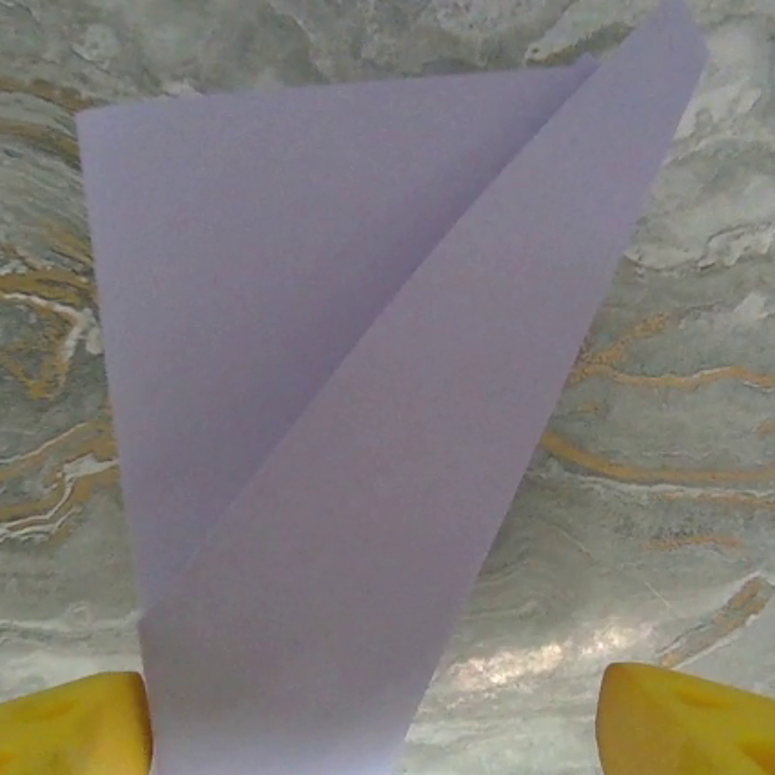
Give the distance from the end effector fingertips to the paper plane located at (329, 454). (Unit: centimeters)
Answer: 4 cm, roughly.
